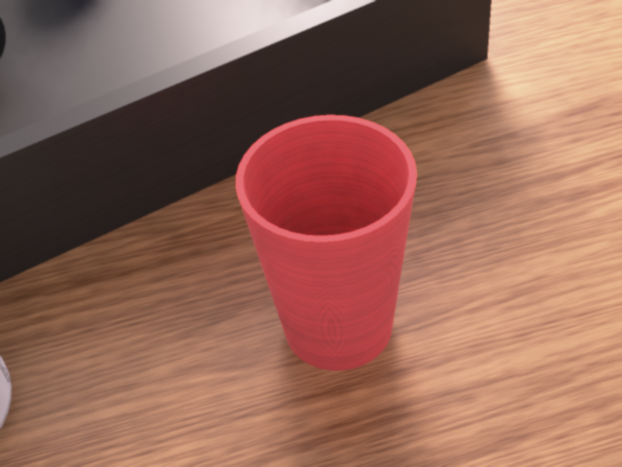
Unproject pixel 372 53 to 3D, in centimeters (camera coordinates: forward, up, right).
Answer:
(55.8, 10.0, 3.4)

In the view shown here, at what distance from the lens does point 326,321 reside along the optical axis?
1.418ft

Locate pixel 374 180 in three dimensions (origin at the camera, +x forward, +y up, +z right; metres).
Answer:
(0.444, 0.023, 0.028)

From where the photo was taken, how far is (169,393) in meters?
0.465

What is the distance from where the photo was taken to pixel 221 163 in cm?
55.0

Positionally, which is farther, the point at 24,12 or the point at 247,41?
the point at 24,12

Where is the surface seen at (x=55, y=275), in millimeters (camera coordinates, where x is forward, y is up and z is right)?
(519, -22, -131)

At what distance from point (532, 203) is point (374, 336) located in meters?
0.132

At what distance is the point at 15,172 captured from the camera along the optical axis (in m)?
0.481

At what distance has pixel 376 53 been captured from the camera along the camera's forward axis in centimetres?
56.0

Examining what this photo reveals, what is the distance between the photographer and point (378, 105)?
588 mm

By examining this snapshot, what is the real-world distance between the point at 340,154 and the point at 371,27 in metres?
0.129

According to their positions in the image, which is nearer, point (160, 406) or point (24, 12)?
point (160, 406)

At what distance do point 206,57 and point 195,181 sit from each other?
7.1cm

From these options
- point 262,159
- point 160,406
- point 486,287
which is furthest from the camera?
point 486,287

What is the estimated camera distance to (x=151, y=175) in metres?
0.528

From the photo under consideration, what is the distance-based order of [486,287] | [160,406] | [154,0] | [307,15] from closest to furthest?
[160,406]
[486,287]
[307,15]
[154,0]

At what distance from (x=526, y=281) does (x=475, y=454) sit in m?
0.101

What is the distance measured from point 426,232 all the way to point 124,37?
25.4cm

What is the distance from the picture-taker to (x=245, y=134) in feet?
1.790

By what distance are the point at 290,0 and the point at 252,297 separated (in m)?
0.249

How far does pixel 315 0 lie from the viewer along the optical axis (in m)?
0.663
